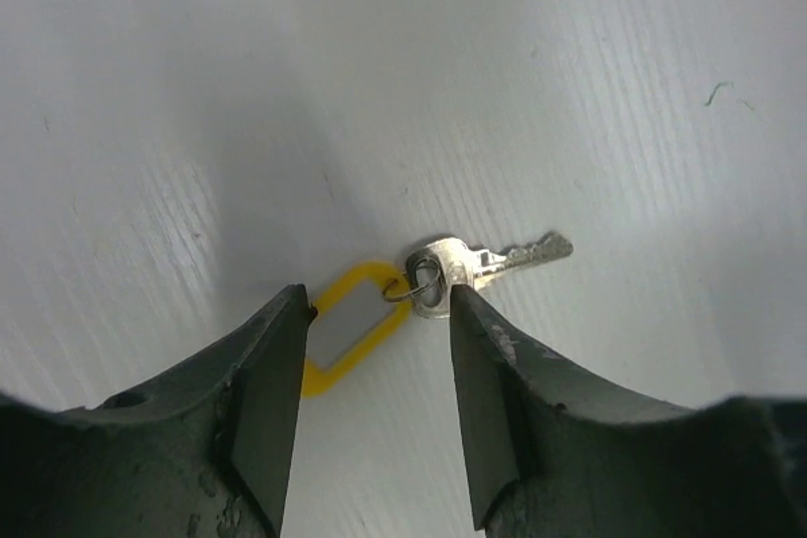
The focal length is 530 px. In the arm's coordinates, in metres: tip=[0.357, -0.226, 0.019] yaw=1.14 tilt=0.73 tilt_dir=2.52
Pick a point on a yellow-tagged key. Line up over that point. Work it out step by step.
Yellow-tagged key: pixel (353, 308)
Where the gripper would land: (372, 289)
Error right in the image ≈ -0.006 m
Error up in the image ≈ -0.005 m
Image right, in the arm's axes = (cos(yaw), sin(yaw)) = (cos(1.14), sin(1.14)) = (0.418, 0.909)
Image up, in the arm's axes = (-sin(yaw), cos(yaw)) = (-0.909, 0.418)
Move = error right × image right + error up × image up = -0.006 × (0.418, 0.909) + (-0.005) × (-0.909, 0.418) = (0.002, -0.008) m
Target = tip + move = (0.357, -0.226) + (0.002, -0.008) = (0.359, -0.234) m
Length of the move = √(0.002² + (-0.008)²) = 0.008 m
Lined up before moving (within 0.02 m)? 0.008 < 0.02, so yes
